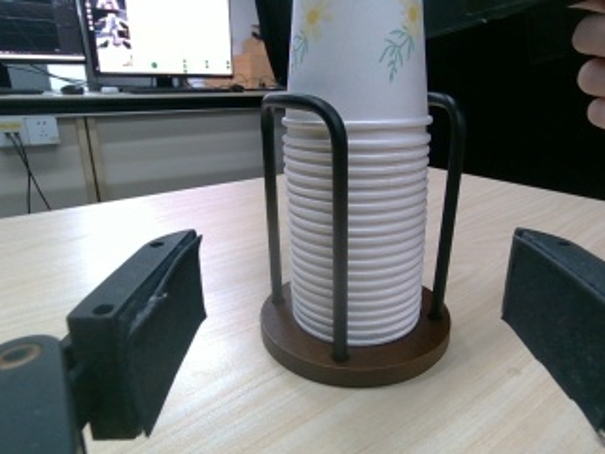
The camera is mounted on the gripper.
Operator: Camera distance of point (515, 212) (m)?
Robot: 0.44 meters
Operator: what is distance of point (420, 273) to the camera
Report lengths in m.
Robot: 0.21 meters
Operator: Please identify which of point (231, 127) and point (414, 322) is nearest the camera.
Robot: point (414, 322)
Operator: Does point (362, 33) appear closer to the camera than point (490, 335) in this picture?
Robot: yes
Operator: Please report the distance between the lens and point (392, 27). Report lengths in m.
Robot: 0.17 meters
Operator: From point (362, 33), how far is point (414, 322) (m)?
Robot: 0.14 meters
